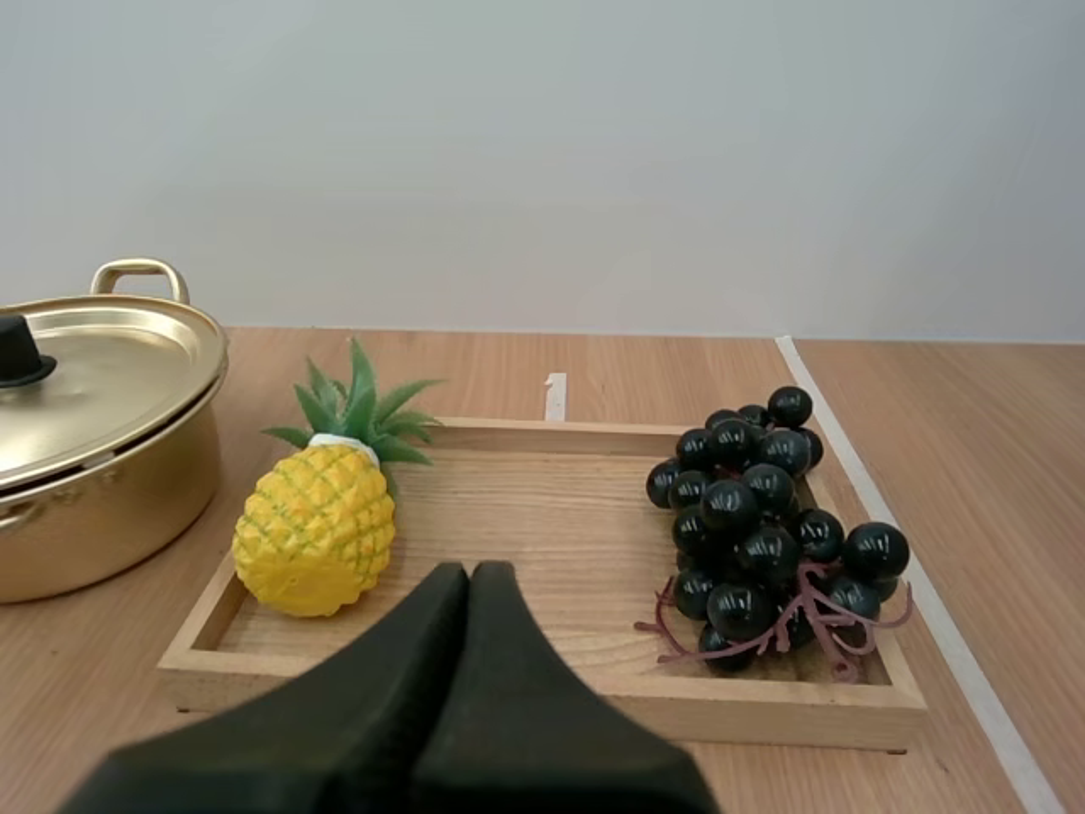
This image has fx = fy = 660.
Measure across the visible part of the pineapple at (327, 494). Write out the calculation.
Physical size ≈ 10.6 cm
Endpoints: (279, 610), (374, 383)
Size in pixels = √((374 - 279)² + (610 - 383)²) = 246 px
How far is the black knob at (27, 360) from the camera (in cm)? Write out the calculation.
Physical size ≈ 2.5 cm
Endpoints: (27, 324), (27, 384)
Size in pixels = 384 - 324 = 60 px
Distance from the camera = focal length · physical size / size in pixels = 660 · 2.5 / 60 = 27.5 cm
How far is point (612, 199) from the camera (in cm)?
42.8
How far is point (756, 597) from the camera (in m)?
0.221
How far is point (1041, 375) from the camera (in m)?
0.434
